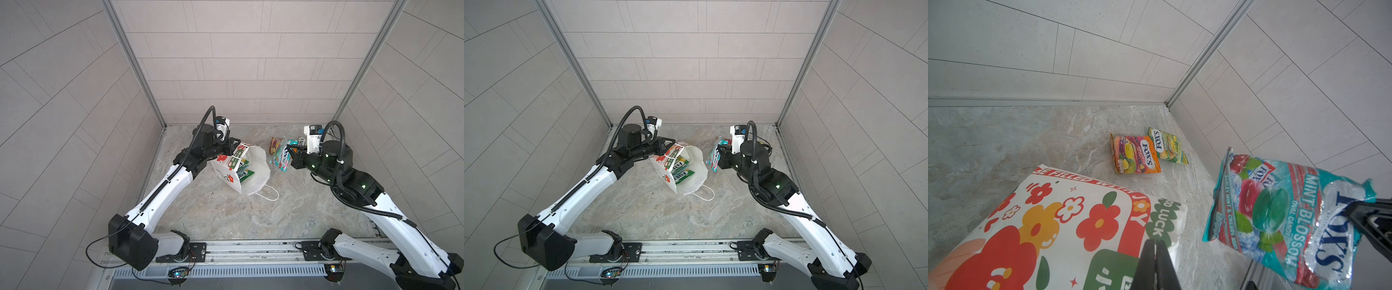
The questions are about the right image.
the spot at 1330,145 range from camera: 50.7 centimeters.
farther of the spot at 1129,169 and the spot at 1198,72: The spot at 1198,72.
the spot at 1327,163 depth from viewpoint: 51.8 centimeters.
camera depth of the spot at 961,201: 28.1 centimeters.
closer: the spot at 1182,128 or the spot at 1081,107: The spot at 1081,107.
